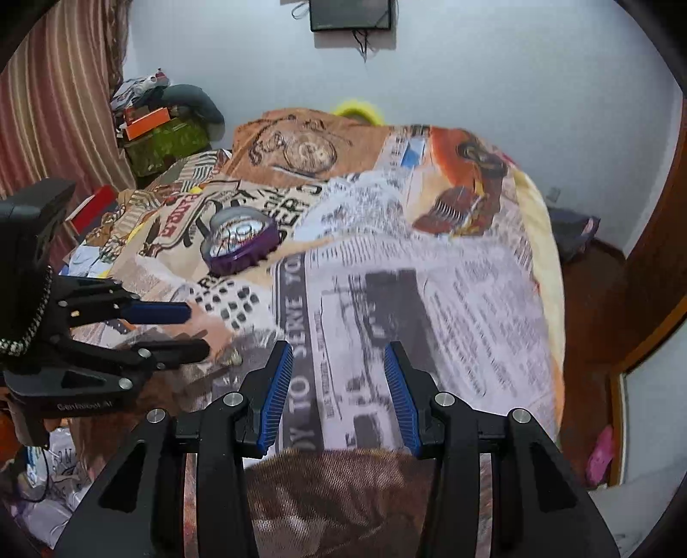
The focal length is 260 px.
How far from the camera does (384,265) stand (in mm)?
266

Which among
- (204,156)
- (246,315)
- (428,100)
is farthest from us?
(428,100)

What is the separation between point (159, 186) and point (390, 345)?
1233mm

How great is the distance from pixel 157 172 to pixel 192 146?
0.948 feet

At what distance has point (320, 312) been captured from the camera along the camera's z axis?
22.7cm

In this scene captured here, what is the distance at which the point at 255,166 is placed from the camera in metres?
0.559

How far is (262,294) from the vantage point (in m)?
0.235

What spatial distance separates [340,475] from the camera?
4.98 inches

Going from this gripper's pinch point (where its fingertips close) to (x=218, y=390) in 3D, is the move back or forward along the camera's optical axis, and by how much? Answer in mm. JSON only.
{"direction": "forward", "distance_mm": 37}

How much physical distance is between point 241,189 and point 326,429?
55.0 centimetres

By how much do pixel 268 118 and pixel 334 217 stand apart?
465 millimetres

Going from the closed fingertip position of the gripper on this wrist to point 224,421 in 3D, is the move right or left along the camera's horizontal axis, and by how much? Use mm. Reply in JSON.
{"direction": "left", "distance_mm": 34}

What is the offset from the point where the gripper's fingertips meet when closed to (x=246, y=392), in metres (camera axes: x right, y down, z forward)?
(-0.032, 0.001, -0.046)

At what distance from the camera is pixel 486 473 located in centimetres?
12.7

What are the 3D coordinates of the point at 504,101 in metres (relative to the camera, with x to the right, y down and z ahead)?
(0.839, -0.905, 0.872)

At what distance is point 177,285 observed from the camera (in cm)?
29.7

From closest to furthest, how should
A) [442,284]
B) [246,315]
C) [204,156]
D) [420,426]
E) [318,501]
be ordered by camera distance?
[420,426] < [318,501] < [246,315] < [442,284] < [204,156]

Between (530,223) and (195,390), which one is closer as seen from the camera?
(195,390)

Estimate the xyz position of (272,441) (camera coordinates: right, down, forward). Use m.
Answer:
(-0.020, 0.051, 0.073)

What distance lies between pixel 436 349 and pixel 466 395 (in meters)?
0.050

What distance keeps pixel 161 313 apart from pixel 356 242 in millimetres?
202

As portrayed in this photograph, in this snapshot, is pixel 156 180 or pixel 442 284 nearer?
pixel 442 284

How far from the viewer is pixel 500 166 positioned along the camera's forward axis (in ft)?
1.630

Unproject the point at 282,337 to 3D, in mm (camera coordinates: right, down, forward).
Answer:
(-41, 42, 204)

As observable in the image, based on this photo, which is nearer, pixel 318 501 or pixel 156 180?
pixel 318 501

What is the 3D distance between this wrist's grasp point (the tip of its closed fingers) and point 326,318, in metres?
0.094

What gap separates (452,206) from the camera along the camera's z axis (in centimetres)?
42.0
